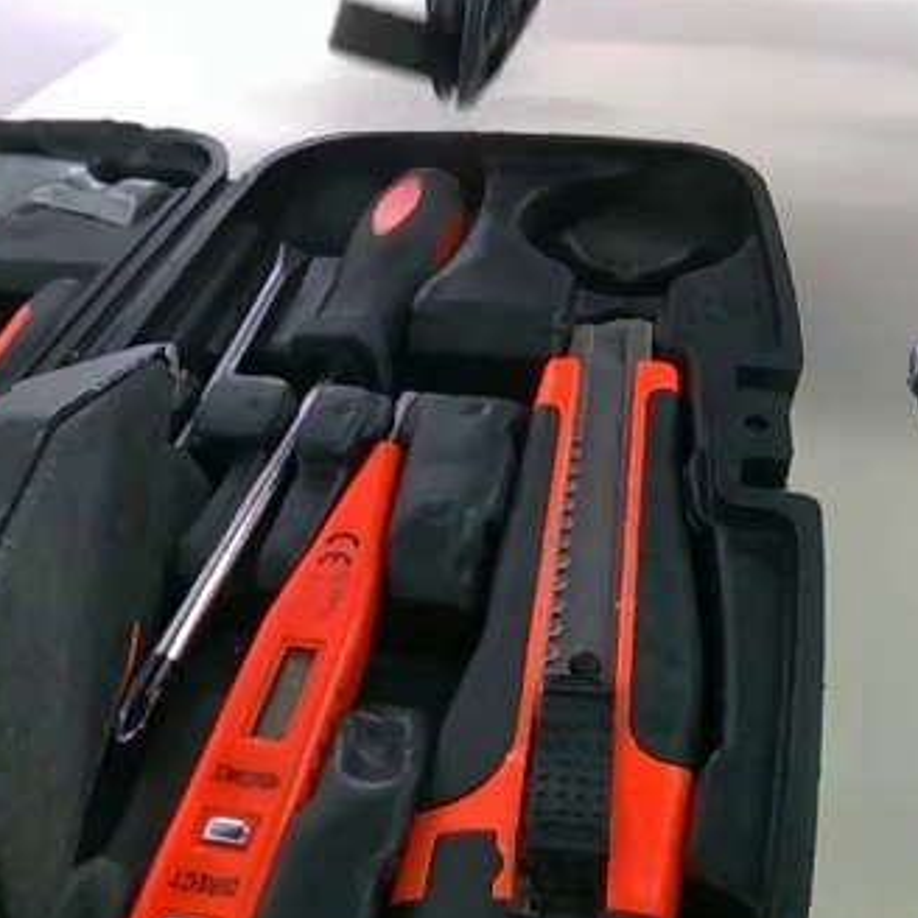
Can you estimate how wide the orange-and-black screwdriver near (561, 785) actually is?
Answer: 0.035 m
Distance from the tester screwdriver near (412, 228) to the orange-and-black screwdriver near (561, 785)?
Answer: 0.156 m
